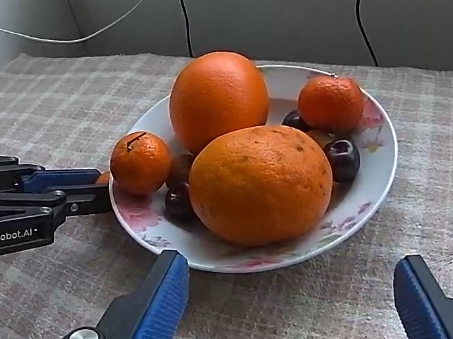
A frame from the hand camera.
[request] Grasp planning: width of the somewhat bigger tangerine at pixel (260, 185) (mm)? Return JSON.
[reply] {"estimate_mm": 71}
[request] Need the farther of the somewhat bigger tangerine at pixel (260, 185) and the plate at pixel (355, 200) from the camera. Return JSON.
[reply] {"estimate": "plate"}
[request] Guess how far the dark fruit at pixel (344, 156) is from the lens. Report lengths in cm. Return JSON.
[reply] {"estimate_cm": 22.6}
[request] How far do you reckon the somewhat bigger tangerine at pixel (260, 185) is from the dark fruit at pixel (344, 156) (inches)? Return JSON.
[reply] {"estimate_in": 2.6}
